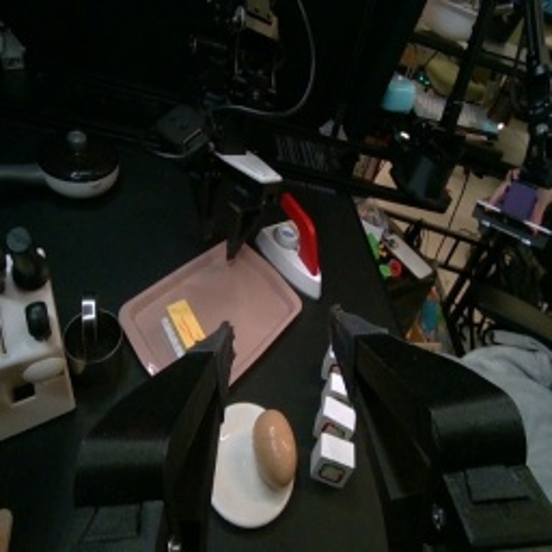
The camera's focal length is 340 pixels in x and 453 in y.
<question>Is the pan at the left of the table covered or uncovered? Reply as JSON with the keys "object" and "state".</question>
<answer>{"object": "pan", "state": "covered"}</answer>
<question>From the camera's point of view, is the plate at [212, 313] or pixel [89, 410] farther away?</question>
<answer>the plate at [212, 313]</answer>
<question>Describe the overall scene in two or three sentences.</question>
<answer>A robot's gripper reaches over a black table holding assorted household and toy-like items, with another gripper further back. A pink tray sits near the middle, with a white dish and a row of small blocks closer to the camera. The background on the right is a cluttered room with shelves and equipment.</answer>
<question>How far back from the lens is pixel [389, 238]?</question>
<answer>0.854 m</answer>
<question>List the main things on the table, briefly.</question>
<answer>Lidded pan, toy iron, pink tray, yellow and white block, metal cup, white plate, brown egg, white cubes, cream-coloured appliance with black knobs.</answer>
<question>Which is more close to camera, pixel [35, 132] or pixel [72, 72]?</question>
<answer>pixel [35, 132]</answer>
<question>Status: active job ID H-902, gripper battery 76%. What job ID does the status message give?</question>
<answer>The active job ID is H-902.</answer>
